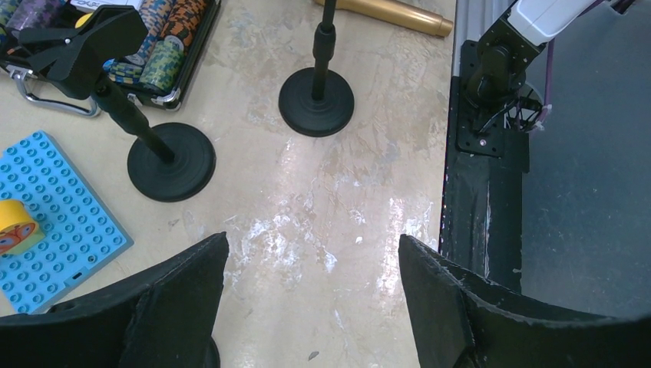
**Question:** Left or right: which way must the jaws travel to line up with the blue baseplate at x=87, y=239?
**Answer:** Left.

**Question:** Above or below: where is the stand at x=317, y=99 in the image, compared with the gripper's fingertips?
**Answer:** Above.

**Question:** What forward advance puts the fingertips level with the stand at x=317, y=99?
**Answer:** 0.323 metres.

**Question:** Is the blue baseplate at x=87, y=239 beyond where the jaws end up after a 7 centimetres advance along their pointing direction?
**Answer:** Yes.

